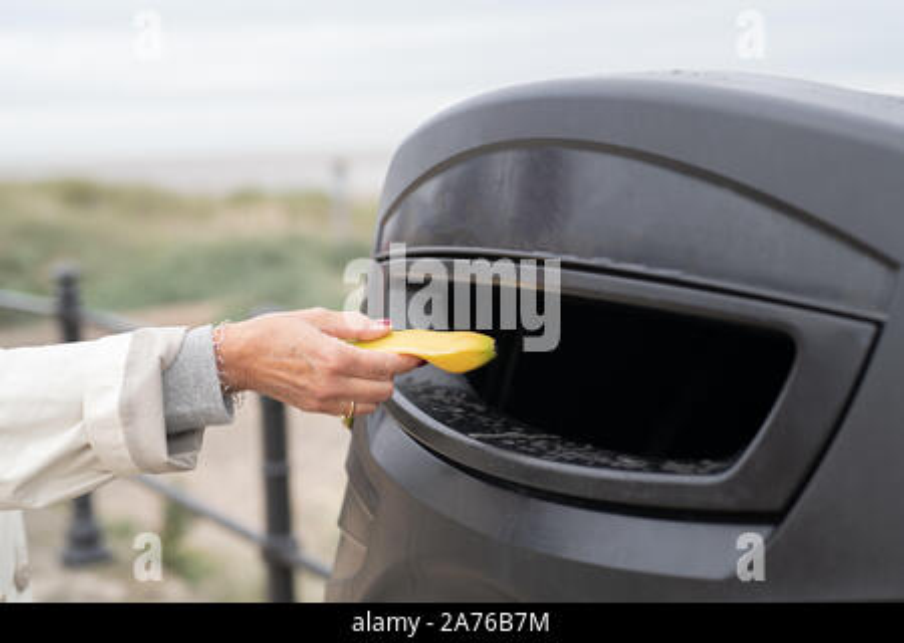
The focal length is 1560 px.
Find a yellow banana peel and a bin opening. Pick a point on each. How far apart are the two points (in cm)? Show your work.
Yellow banana peel: pixel (438, 348), depth ≈ 118.7 cm
Bin opening: pixel (619, 388), depth ≈ 125.5 cm
Difference across the image ≈ 14.9 cm
Depth difference = 125.5 - 118.7 = 6.8 cm
Distance = √(difference across the image² + depth difference²) = √(14.9² + 6.8²) = 16.4 cm
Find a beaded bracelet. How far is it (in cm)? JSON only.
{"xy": [221, 366], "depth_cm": 123.9}
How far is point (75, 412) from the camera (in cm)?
119.8
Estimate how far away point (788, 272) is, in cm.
100.6
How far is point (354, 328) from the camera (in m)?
1.23
